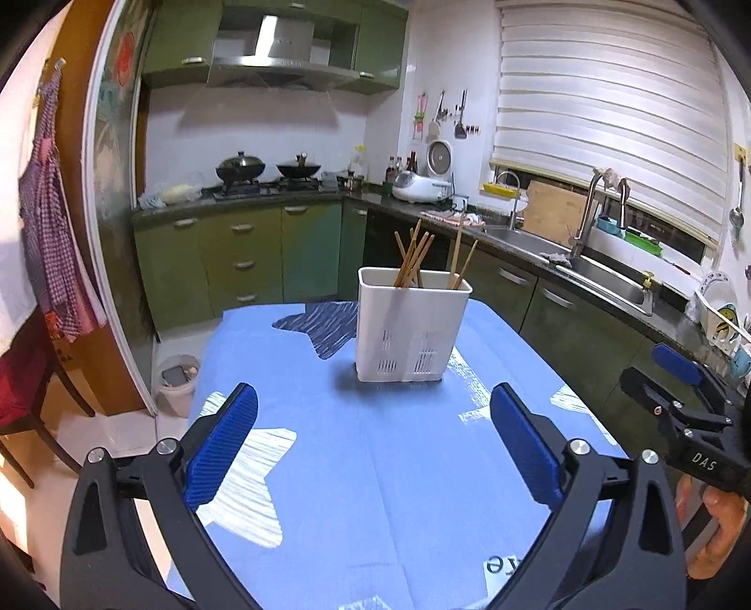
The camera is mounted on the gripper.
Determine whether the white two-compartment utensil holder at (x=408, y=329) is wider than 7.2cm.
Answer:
yes
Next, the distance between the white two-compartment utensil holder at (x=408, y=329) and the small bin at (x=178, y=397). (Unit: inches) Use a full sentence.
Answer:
Taking depth into account, the white two-compartment utensil holder at (x=408, y=329) and the small bin at (x=178, y=397) are 44in apart.
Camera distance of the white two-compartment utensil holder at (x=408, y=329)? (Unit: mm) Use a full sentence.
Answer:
The z-distance from the camera to the white two-compartment utensil holder at (x=408, y=329) is 371mm.
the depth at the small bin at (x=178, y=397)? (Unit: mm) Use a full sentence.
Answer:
The small bin at (x=178, y=397) has a depth from the camera of 976mm.
